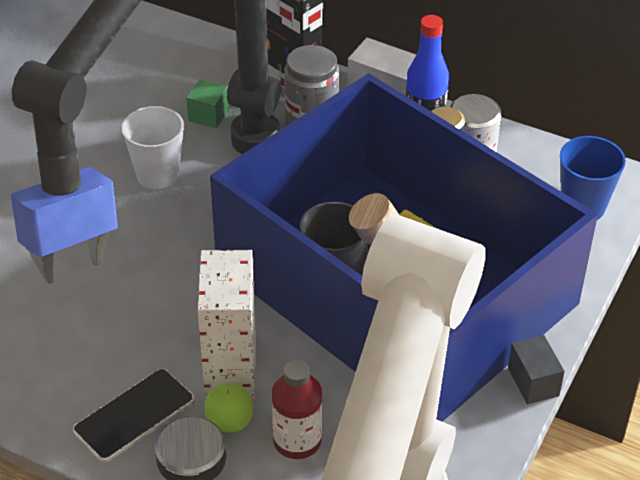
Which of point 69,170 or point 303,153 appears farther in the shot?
point 303,153

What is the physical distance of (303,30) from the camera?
2.073 m

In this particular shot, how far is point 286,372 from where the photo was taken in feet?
5.303

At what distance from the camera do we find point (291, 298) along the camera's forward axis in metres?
1.814

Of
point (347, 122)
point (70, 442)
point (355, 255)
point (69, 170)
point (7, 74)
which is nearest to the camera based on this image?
point (69, 170)

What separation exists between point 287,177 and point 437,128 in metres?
0.217

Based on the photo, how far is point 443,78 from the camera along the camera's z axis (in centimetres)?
198.5

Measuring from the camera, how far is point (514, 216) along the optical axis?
186.2 cm

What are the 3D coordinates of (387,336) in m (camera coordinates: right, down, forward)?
(0.065, 0.092, 1.326)

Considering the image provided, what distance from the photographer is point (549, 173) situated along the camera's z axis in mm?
2058

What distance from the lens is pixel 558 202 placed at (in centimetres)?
178.2

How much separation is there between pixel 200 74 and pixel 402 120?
0.429 metres

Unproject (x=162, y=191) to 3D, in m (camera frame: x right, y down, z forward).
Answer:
(-0.230, -0.071, 2.026)

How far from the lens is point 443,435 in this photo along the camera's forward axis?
154.4 cm

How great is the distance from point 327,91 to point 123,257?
39.0cm

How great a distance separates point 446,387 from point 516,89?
817 mm
